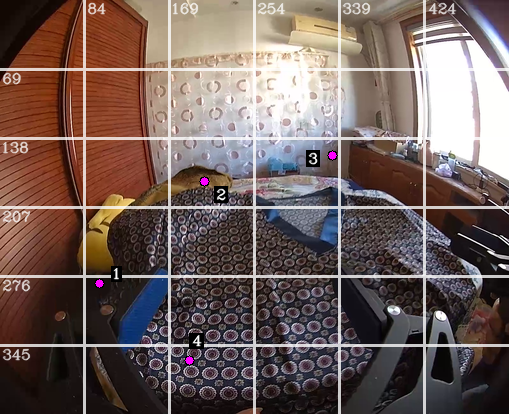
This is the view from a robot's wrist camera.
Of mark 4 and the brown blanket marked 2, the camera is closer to mark 4.
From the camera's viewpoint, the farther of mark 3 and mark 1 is mark 3.
